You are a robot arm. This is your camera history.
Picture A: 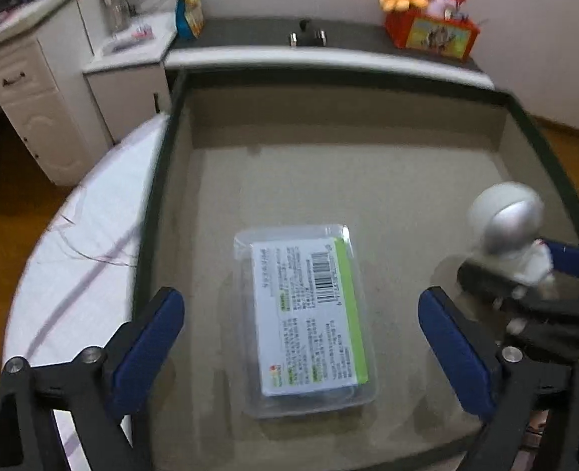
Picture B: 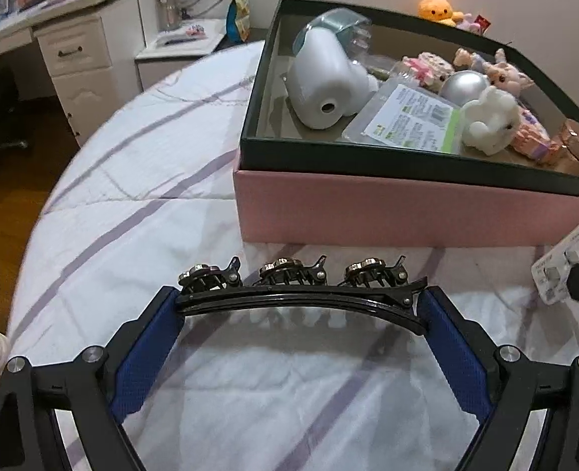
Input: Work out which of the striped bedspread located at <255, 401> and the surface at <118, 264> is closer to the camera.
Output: the striped bedspread located at <255, 401>
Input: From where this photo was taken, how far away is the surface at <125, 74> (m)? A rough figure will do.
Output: 0.85 m
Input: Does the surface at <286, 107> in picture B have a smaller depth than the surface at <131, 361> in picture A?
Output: no
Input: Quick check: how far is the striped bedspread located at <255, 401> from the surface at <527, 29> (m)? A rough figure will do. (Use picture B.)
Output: 1.74 m
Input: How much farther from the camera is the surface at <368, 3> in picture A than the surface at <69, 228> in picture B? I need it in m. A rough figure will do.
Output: 0.80 m
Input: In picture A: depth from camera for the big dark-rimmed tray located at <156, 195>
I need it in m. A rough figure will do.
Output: 0.15 m
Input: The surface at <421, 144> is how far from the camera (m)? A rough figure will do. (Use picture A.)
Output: 0.24 m
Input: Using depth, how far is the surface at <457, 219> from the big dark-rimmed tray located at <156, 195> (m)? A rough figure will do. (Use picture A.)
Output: 0.20 m
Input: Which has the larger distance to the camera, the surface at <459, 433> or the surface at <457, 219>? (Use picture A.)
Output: the surface at <457, 219>
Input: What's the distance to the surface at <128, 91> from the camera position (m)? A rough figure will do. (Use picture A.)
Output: 0.86 m
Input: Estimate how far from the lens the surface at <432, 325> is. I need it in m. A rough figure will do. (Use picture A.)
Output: 0.10 m
